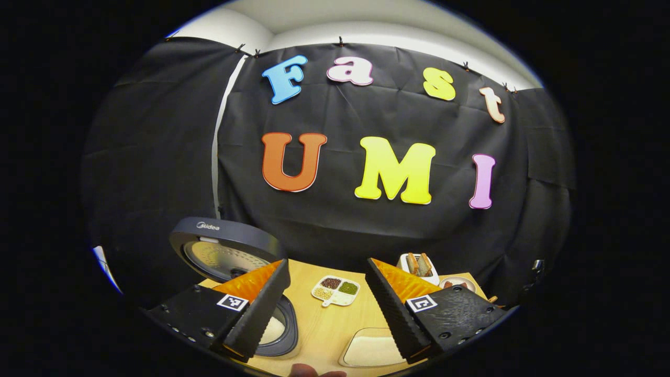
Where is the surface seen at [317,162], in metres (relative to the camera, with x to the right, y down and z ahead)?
(-0.075, -0.141, 0.708)

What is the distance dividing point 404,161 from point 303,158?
43.4 centimetres

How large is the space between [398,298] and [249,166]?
2.721 feet

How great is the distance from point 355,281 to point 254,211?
587 millimetres

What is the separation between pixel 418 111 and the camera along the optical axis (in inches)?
23.79

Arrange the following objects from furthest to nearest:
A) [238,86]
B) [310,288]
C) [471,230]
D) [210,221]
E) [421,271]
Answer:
[238,86] > [471,230] > [310,288] > [421,271] > [210,221]

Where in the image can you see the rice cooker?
[272, 330]

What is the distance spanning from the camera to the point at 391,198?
685mm

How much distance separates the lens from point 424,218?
0.654 m

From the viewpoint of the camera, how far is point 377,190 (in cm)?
69.1

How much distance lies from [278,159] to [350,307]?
2.412 ft

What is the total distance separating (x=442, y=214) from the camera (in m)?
0.623

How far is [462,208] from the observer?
581mm

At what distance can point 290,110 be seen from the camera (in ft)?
2.263

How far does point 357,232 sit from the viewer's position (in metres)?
0.700

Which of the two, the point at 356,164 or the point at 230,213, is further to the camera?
the point at 230,213

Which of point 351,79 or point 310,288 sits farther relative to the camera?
point 351,79

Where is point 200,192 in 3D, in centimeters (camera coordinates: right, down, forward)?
(-67.5, 0.9, 64.1)
